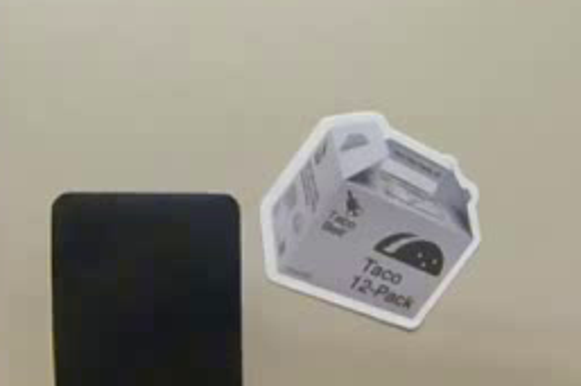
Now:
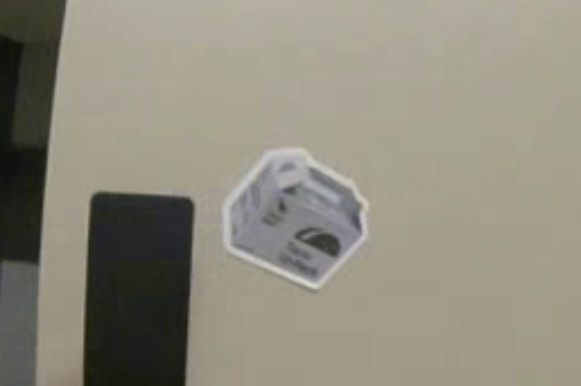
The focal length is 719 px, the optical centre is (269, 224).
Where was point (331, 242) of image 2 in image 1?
[429, 254]
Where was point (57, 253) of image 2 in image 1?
moved
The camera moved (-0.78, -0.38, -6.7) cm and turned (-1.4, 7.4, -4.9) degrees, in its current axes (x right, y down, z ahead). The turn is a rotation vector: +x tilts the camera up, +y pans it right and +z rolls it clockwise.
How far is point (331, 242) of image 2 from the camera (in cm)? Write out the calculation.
In image 1: (429, 254)
Lens distortion: small
With the camera's turn undone = (429, 254) rotated by (1.4, -7.4, 4.9) degrees = (331, 245)
Shift in y = 245 − 242 = 3 px, too small to triangulate
Depth by eye ≈ 28.1 cm
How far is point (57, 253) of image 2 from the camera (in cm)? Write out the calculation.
In image 1: it moved, so can't triangulate
Depth by eye ≈ 28.8 cm
